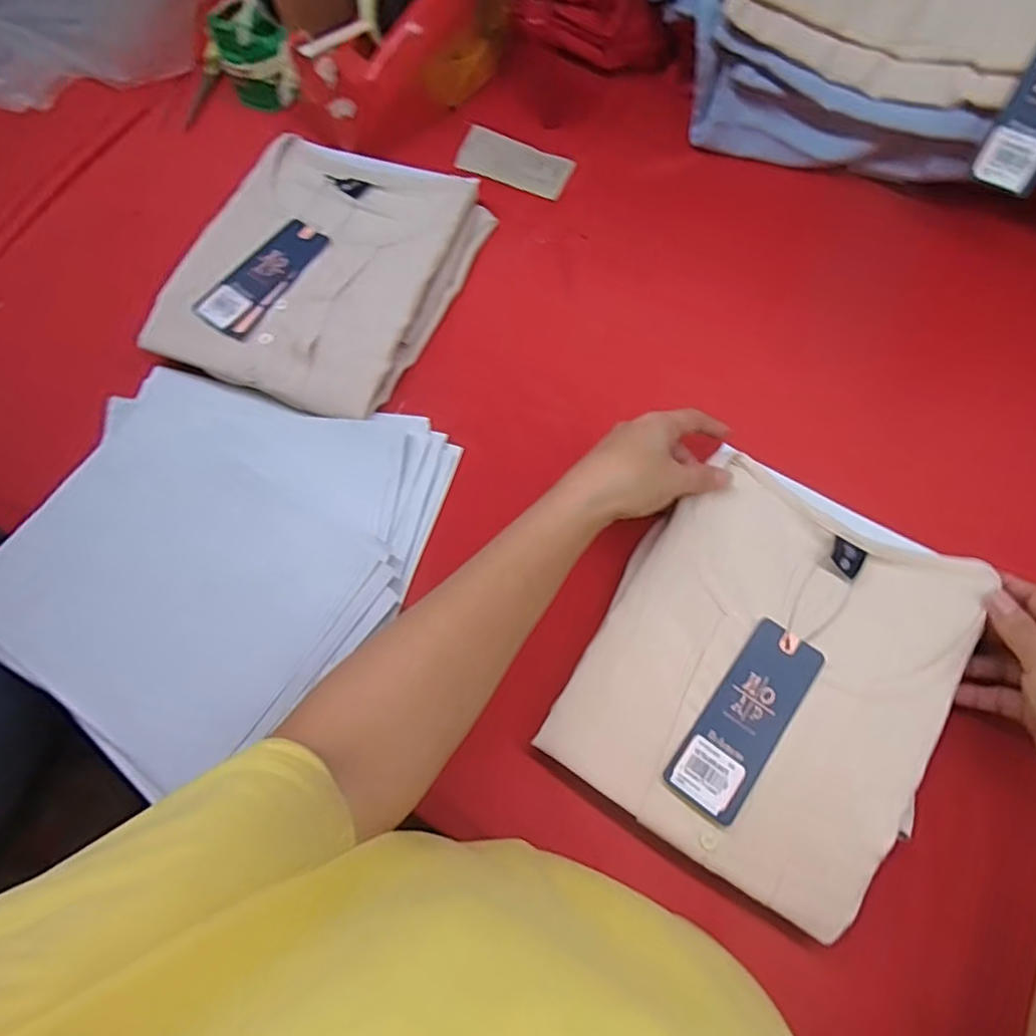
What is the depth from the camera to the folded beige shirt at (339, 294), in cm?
52.3
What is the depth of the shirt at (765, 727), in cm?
38.8
